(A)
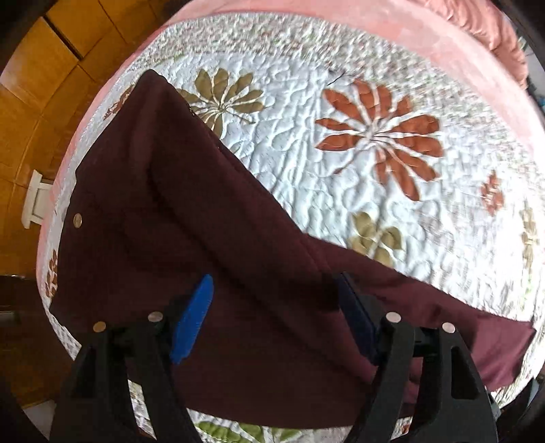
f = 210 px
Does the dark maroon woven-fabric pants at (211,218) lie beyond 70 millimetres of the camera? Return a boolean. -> true
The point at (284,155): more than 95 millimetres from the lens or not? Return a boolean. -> true
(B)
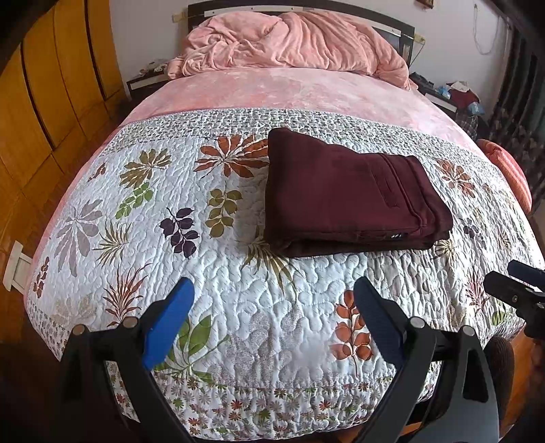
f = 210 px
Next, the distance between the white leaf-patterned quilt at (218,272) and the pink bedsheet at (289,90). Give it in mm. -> 702 millimetres
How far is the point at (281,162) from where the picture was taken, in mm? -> 300 millimetres
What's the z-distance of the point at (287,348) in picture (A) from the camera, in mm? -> 132 millimetres
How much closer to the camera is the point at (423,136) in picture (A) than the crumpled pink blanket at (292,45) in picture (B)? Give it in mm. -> 636 millimetres
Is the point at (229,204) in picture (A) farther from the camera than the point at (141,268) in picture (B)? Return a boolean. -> false
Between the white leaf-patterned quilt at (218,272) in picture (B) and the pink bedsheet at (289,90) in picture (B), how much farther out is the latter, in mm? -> 399 millimetres
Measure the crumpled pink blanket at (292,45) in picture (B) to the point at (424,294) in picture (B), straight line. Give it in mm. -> 1253 millimetres
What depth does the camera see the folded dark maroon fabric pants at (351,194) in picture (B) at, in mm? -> 275 millimetres
